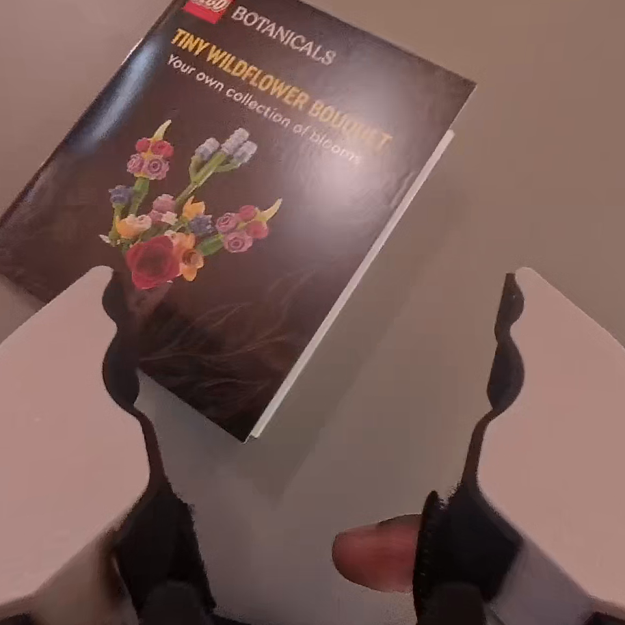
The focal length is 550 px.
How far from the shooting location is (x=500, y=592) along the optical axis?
0.072m

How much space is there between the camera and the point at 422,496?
0.568ft

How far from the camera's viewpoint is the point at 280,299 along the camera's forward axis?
150 millimetres

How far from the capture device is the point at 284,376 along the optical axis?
145 mm

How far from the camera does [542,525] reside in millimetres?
68

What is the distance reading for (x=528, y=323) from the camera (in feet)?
0.339

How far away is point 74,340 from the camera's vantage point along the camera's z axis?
0.099 metres

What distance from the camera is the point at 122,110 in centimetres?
16.8
